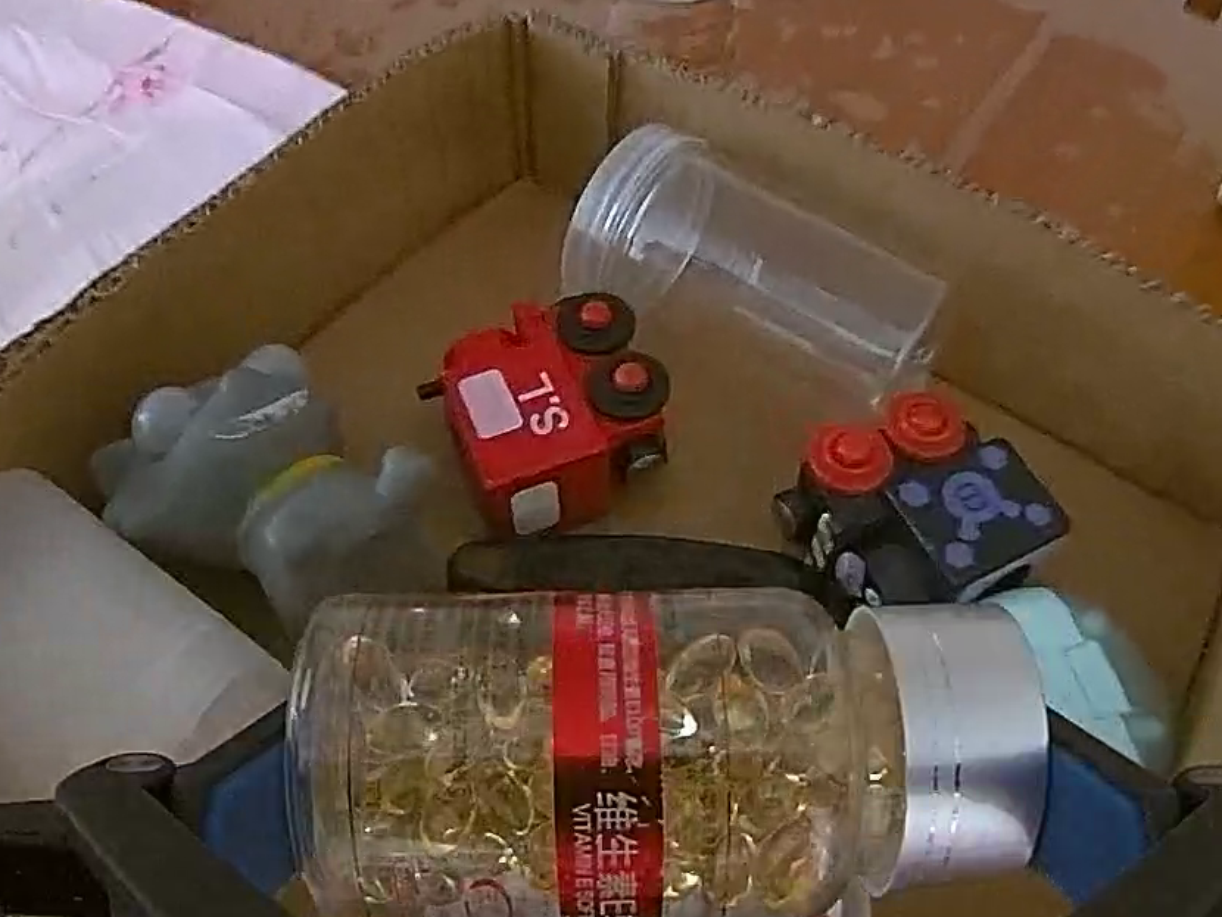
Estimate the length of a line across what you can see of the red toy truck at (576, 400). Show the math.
True size ≈ 4.9 cm
Opposite edges: (463, 461), (654, 360)
Apparent size = √((654 - 463)² + (461 - 360)²) = 216 px
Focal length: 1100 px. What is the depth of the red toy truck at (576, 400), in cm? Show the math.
Depth = focal length × true size / apparent size = 1100 × 4.9 / 216 = 25.0 cm
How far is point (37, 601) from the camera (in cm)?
19.0
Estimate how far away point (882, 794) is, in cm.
11.6
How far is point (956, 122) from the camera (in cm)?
39.2
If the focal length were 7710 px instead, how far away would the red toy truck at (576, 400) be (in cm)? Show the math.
Depth = focal length × true size / apparent size = 7710 × 4.9 / 216 = 174.9 cm
